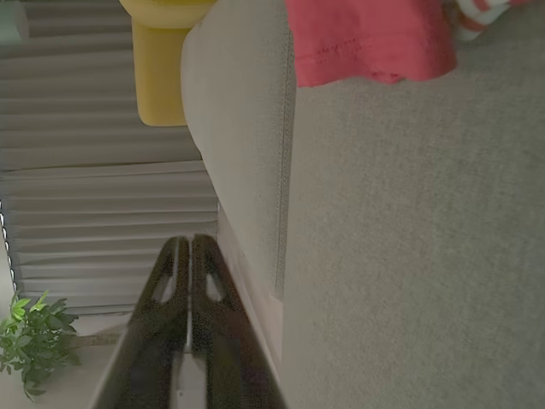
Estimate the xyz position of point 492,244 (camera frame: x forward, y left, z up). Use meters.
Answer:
(0.161, -0.074, -0.014)

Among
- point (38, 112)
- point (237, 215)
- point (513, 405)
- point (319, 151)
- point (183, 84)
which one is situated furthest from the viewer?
point (38, 112)

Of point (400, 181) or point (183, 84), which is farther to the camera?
point (183, 84)

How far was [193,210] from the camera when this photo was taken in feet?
12.960

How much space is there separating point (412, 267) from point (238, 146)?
550 millimetres

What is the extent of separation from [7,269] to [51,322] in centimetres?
104.0

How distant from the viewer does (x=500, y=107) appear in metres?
0.157

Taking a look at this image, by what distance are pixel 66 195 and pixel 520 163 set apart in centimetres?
399.0

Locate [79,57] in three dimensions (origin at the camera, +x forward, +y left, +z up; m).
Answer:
(3.304, 1.592, 1.235)

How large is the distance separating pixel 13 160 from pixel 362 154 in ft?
13.082

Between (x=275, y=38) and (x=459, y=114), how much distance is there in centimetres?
42.7

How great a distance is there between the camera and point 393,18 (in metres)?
0.161

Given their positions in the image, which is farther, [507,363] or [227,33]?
[227,33]

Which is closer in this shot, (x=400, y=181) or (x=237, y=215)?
(x=400, y=181)

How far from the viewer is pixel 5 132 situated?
3.347 m

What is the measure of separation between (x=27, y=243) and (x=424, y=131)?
4.260 metres

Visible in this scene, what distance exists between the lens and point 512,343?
0.506 feet

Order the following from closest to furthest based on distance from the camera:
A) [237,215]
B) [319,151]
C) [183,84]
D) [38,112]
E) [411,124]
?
[411,124], [319,151], [237,215], [183,84], [38,112]

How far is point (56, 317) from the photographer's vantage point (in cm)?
312.6

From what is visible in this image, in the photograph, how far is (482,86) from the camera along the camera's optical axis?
0.540 feet

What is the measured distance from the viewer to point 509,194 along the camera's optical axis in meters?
0.154

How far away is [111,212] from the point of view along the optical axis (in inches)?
148.72

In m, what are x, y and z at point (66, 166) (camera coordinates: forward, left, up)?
(3.555, 1.855, 0.352)
